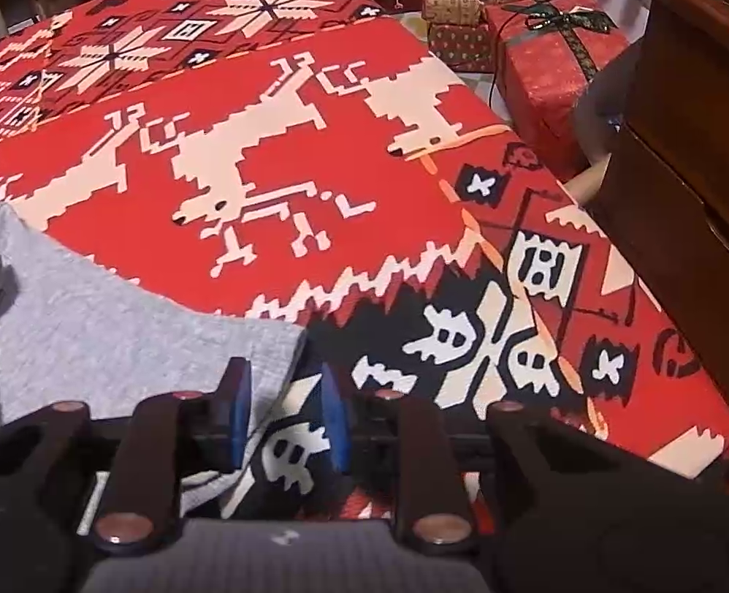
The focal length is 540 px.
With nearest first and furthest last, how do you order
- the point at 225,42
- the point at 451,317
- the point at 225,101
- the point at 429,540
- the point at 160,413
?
the point at 429,540
the point at 160,413
the point at 451,317
the point at 225,101
the point at 225,42

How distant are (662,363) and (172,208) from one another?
0.756ft

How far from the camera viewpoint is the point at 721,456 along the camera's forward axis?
0.549ft

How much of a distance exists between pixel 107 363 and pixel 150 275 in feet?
0.155

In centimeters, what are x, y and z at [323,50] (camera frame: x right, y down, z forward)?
(-2.4, -15.9, 32.5)

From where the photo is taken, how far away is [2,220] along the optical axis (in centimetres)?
23.9

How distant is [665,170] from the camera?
587 mm

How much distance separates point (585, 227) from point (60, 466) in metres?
0.222

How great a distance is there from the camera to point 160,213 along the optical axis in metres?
0.248

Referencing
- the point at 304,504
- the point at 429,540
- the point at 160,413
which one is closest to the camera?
the point at 429,540

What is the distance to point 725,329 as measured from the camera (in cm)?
57.6

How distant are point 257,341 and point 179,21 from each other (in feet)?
1.007

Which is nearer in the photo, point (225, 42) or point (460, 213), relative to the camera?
point (460, 213)

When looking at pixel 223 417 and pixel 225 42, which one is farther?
pixel 225 42

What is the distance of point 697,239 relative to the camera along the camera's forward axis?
578mm

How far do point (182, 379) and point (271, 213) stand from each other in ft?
0.291

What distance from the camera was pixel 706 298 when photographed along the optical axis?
595 millimetres

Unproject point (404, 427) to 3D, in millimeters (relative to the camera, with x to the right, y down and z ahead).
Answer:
(7, 22, 88)

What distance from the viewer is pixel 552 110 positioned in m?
0.762

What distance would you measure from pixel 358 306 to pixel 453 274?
4.1 cm

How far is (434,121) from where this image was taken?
0.274 meters

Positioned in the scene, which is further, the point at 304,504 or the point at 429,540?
the point at 304,504

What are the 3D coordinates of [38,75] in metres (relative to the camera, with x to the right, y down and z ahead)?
(-0.256, -0.173, 0.347)
